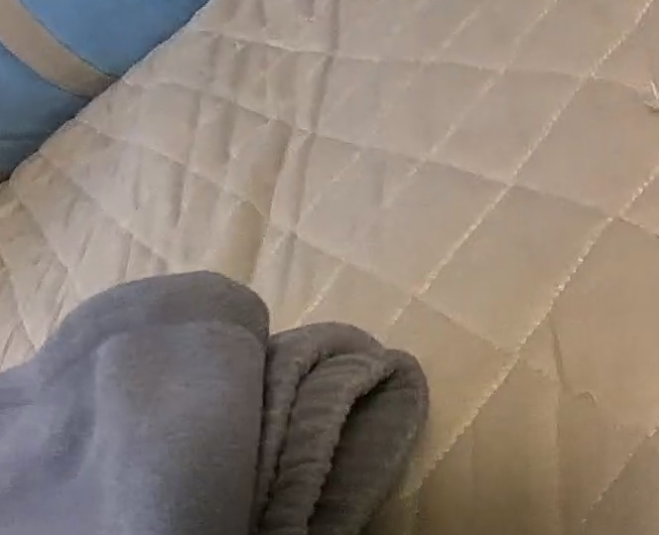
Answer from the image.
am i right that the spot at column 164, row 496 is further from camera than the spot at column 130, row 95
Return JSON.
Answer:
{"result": false}
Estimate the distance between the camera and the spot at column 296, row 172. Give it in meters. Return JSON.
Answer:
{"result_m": 0.316}
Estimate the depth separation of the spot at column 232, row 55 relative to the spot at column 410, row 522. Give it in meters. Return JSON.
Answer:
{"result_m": 0.254}
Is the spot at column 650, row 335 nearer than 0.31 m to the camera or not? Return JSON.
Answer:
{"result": true}
